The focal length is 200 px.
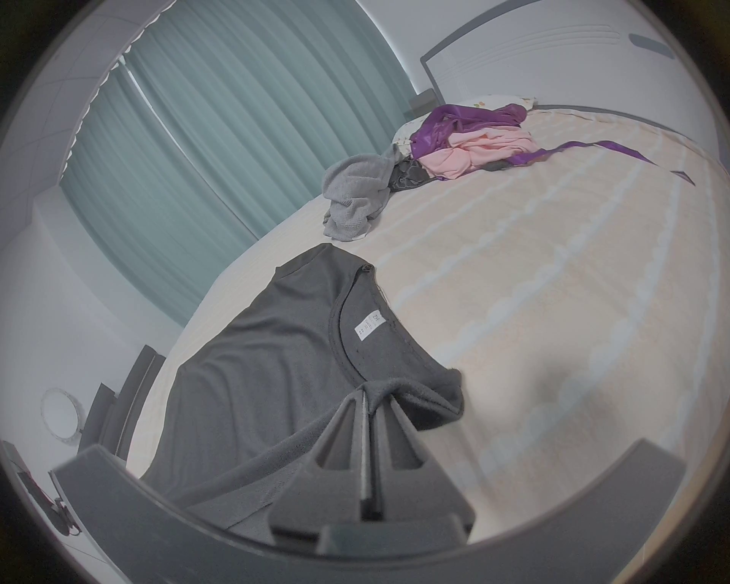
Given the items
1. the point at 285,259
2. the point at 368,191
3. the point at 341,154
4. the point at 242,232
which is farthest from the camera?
the point at 242,232

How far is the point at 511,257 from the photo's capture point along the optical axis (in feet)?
0.518

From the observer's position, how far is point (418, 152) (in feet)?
1.187

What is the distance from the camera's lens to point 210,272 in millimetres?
1591

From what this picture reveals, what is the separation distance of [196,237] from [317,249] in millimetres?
1770

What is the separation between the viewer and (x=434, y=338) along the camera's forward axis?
152mm

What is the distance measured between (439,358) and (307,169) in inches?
62.24

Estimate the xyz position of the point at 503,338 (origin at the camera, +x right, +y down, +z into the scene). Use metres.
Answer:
(0.099, 0.033, 0.121)

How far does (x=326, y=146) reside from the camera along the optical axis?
122.8 centimetres

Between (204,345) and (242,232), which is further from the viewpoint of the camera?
(242,232)

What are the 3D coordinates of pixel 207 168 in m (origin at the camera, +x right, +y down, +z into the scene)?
(-1.198, -0.941, 1.094)

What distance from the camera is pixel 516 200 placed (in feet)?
0.662

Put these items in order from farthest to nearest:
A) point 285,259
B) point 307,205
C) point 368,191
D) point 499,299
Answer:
1. point 307,205
2. point 285,259
3. point 368,191
4. point 499,299

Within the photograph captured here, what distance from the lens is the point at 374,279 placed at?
0.803 ft

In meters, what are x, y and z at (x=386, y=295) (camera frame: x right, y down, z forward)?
(0.024, 0.004, 0.216)

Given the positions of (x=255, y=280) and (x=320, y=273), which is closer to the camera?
(x=320, y=273)

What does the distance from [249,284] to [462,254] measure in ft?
1.898

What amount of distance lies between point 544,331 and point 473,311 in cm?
5.7

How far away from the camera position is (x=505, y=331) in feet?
0.404

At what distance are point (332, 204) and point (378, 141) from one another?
4.392ft

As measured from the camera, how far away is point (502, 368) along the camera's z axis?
0.357ft

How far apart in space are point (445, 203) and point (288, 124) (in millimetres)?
1471

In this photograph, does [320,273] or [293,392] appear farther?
[320,273]
